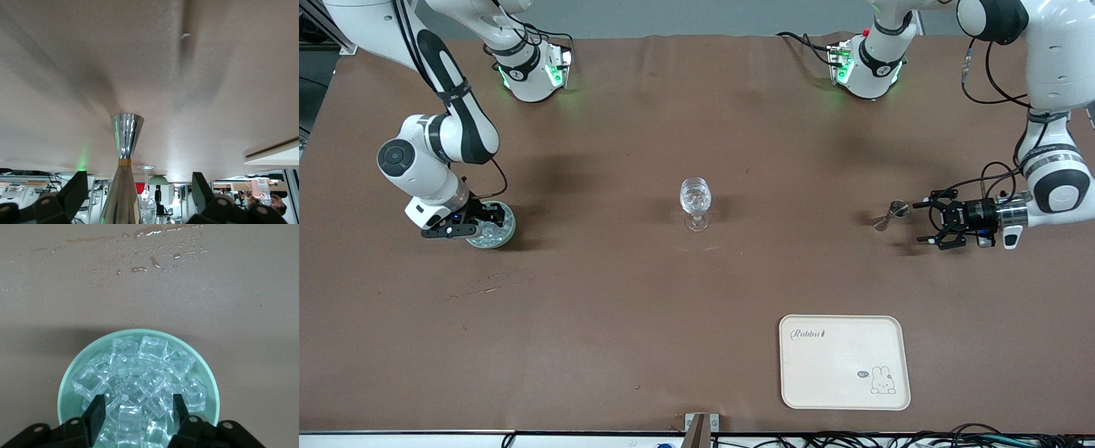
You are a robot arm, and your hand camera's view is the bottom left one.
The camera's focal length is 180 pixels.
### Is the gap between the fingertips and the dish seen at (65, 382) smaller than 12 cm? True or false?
True

